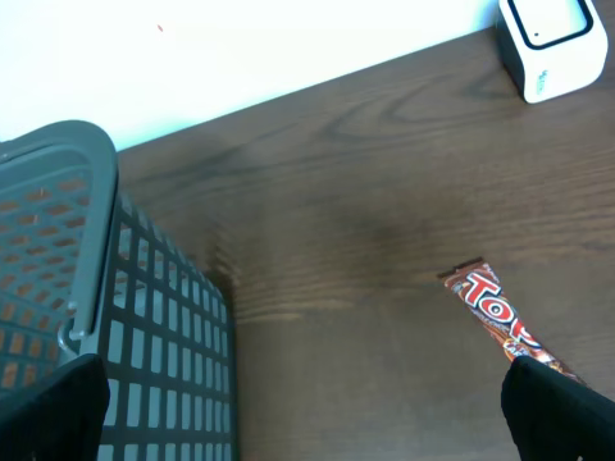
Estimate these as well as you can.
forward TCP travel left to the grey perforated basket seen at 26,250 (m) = 0.299
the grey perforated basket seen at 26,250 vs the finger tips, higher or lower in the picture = higher
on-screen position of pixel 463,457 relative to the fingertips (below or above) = below
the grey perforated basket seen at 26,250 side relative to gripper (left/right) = left
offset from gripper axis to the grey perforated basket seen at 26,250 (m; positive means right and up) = [-0.281, -0.131]
